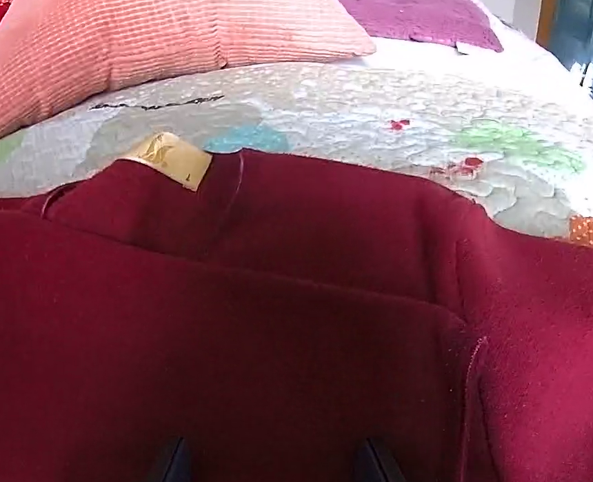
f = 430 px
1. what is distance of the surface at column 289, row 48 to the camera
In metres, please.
0.378 m
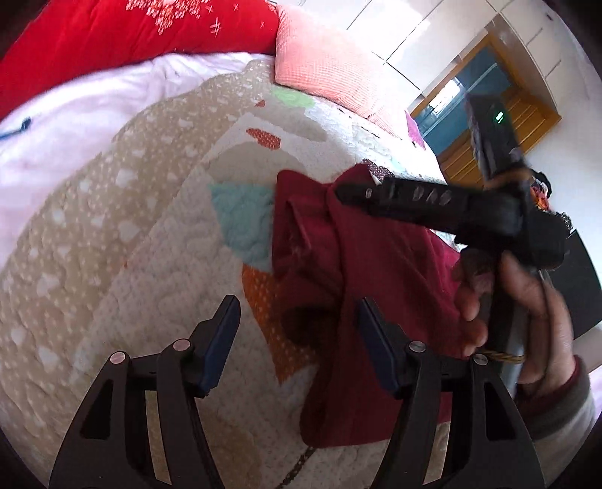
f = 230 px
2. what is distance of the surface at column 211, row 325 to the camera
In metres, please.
0.086 m
